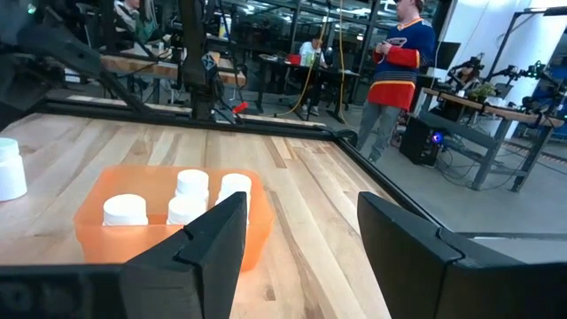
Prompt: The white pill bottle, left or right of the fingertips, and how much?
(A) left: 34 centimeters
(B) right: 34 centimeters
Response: (A) left: 34 centimeters

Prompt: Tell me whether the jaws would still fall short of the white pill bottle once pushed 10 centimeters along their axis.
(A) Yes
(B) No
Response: (A) Yes

